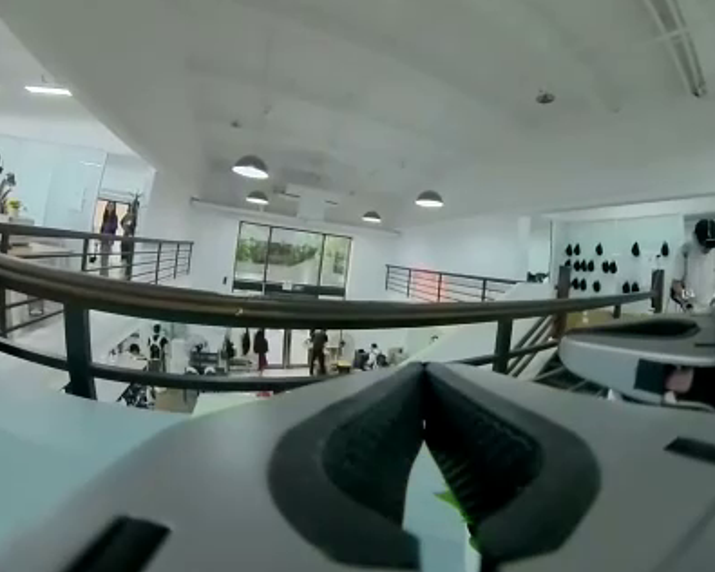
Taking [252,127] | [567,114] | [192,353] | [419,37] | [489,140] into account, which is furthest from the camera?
[192,353]

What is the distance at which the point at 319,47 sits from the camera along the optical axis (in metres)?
2.601

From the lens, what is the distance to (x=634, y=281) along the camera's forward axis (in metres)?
3.295

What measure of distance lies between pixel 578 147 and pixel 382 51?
3.083 m

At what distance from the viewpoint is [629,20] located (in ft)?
3.026

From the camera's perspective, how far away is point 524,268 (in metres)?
4.035

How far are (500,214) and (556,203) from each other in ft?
3.730

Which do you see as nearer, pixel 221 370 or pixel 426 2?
pixel 426 2

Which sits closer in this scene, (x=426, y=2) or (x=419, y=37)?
(x=426, y=2)

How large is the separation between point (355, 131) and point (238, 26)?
2638mm

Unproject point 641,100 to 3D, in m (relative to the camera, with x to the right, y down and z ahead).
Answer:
(3.569, -2.243, 1.739)

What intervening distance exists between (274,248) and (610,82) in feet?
25.432

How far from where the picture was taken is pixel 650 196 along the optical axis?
6.369 feet

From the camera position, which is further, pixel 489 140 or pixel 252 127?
pixel 252 127

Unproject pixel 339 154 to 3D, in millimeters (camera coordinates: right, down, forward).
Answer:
(-474, -2793, 5468)

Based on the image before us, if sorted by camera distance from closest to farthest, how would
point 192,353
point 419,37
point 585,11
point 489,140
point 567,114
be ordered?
point 585,11, point 419,37, point 567,114, point 489,140, point 192,353

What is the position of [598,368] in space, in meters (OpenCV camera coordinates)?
(0.140, 0.058, 0.125)

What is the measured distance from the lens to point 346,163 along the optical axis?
229.44 inches

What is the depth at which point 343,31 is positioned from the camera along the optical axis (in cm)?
228.1

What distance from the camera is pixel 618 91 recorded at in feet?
6.031

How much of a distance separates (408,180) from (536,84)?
411.4cm

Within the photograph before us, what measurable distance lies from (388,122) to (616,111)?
3.616m

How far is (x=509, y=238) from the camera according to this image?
4254 mm
